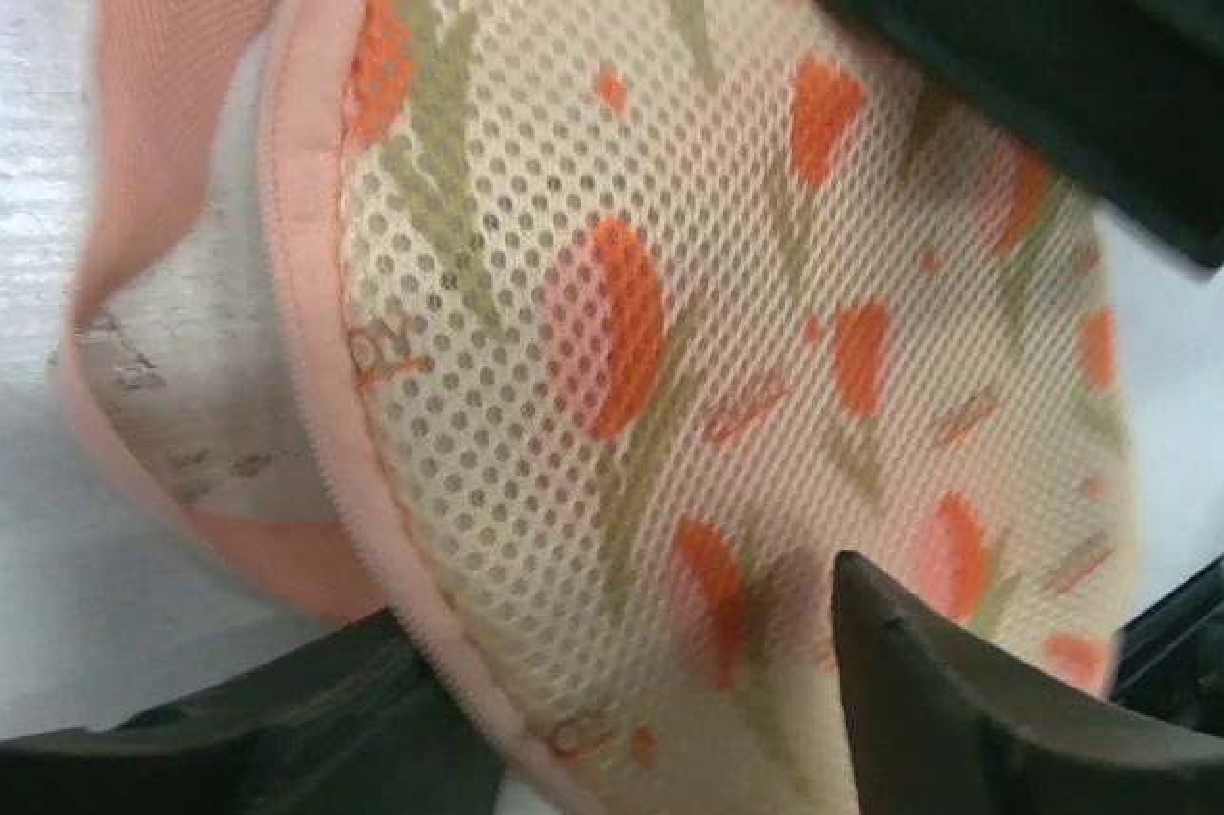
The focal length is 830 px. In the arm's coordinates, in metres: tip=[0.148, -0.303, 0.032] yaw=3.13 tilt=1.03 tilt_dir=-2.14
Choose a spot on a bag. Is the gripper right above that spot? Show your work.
Bag: at (689, 286)
Spot straight below the gripper: (671, 564)
Gap right in the image ~ -0.010 m (as if seen from straight overhead; perspective puts the point's pixel right of the landing spot)
Gap up in the image ~ 0.047 m
Image right, in the arm's axes = (cos(yaw), sin(yaw)) = (cos(3.13), sin(3.13)) = (-1.000, 0.012)
Image up, in the arm's axes = (-sin(yaw), cos(yaw)) = (-0.012, -1.000)
Move = gap right * image right + gap up * image up = -0.010 * (-1.000, 0.012) + 0.047 * (-0.012, -1.000) = (0.009, -0.047) m
Goal = tip + move = (0.148, -0.303) + (0.009, -0.047) = (0.157, -0.350) m
Length of the move = sqrt(0.009**2 + (-0.047)**2) = 0.048 m
Lined up (within 0.02 m)? 0.048 >= 0.02, so no
